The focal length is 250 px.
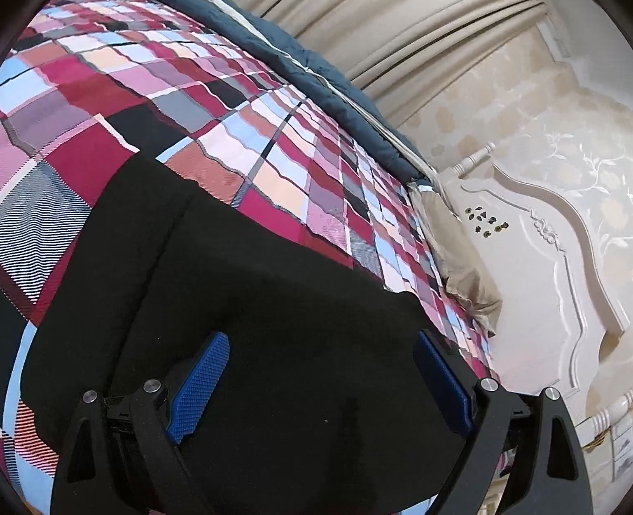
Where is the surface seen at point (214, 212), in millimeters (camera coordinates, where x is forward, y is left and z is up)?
(128, 55, 24)

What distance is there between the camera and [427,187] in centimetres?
89.4

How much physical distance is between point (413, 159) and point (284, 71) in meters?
0.582

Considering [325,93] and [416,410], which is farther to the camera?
[325,93]

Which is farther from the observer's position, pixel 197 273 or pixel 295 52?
pixel 295 52

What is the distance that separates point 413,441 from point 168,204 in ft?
0.685

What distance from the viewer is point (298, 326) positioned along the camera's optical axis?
141mm

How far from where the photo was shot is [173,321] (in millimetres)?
92

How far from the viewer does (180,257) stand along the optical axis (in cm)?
10.0

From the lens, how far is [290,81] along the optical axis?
0.624m

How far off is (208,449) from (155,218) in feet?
0.339

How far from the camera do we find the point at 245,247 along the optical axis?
0.136 m

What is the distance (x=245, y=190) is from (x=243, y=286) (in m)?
0.115

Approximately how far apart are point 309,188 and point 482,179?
1312 mm

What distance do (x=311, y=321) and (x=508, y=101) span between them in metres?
1.949

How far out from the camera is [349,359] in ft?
0.501

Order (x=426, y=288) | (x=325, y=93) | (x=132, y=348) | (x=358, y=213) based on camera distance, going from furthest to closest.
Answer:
(x=325, y=93) → (x=426, y=288) → (x=358, y=213) → (x=132, y=348)

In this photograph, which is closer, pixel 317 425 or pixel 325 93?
pixel 317 425

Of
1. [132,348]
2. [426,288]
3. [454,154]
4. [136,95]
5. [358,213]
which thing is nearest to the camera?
[132,348]

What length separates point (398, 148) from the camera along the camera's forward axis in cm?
86.0

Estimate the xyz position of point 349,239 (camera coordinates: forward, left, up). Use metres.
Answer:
(0.315, -0.041, 0.023)

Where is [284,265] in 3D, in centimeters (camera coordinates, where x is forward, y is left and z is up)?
(15.2, 1.9, -0.5)

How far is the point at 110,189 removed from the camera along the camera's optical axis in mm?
85
